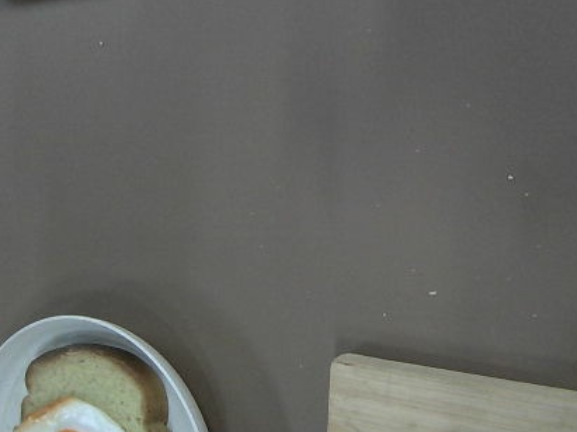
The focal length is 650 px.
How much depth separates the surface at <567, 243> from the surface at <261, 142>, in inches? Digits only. 3.1
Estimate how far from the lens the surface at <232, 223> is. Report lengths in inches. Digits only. 15.0
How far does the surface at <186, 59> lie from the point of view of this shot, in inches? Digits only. 15.6
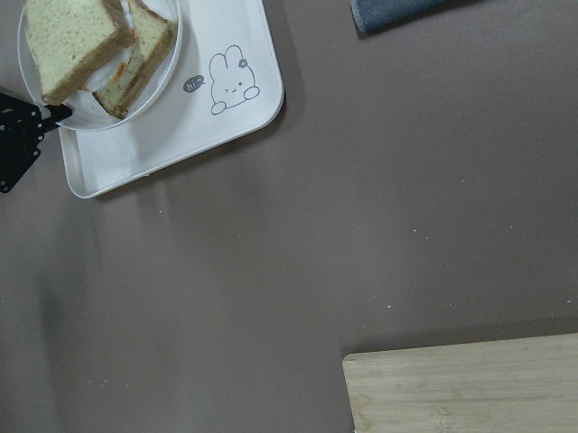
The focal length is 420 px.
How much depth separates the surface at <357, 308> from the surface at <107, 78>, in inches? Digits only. 2.9
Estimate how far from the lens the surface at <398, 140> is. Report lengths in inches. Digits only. 14.1
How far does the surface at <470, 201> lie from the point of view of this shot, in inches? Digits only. 13.1
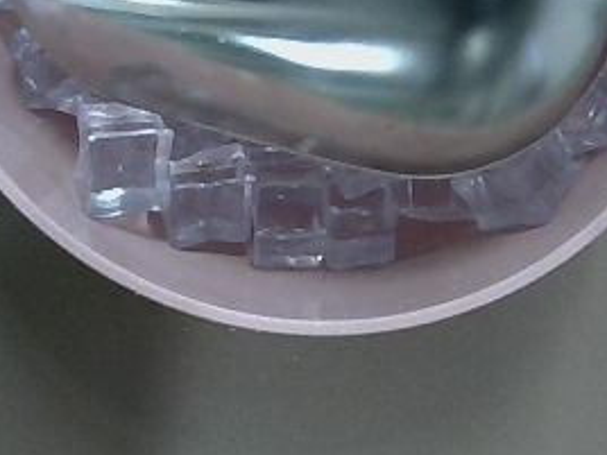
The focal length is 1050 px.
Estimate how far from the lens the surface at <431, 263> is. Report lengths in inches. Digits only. 11.2
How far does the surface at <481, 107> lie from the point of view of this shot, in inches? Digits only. 9.4
